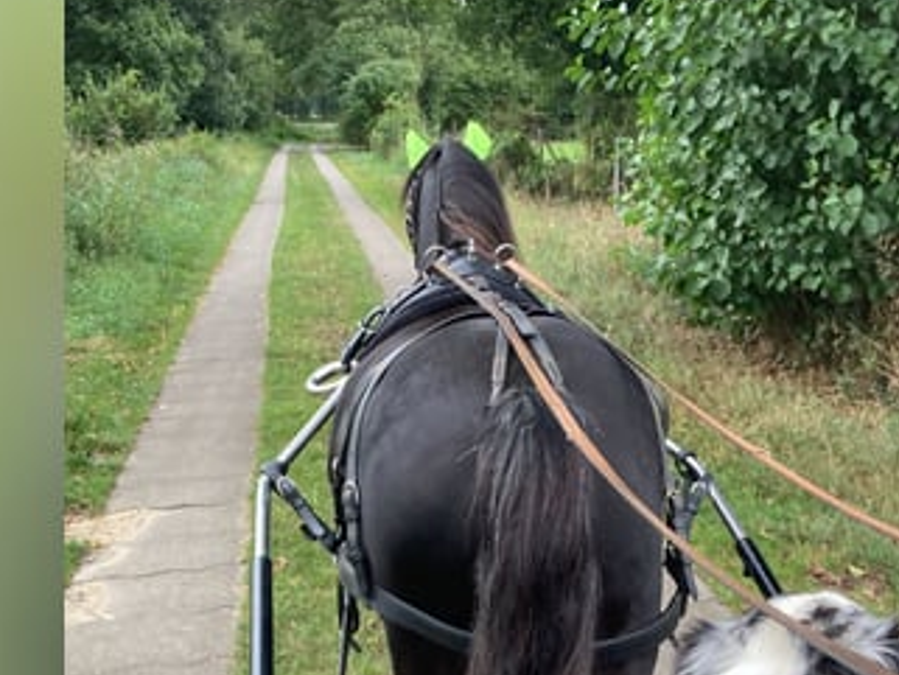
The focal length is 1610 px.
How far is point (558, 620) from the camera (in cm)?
259.4
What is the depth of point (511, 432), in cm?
256.1
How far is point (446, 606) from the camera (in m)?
2.719
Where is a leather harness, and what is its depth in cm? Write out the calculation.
Position in the image: (379, 365)
Edge pixels: (429, 175), (603, 656)
Size in the image = sqrt((603 - 429)^2 + (656 - 175)^2) = 512 px
Actual size ≈ 95.8 cm
Depth = focal length * actual size / size in the image = 1610 * 95.8 / 512 = 301.2 cm
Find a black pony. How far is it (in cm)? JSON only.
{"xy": [494, 505], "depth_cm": 258.1}
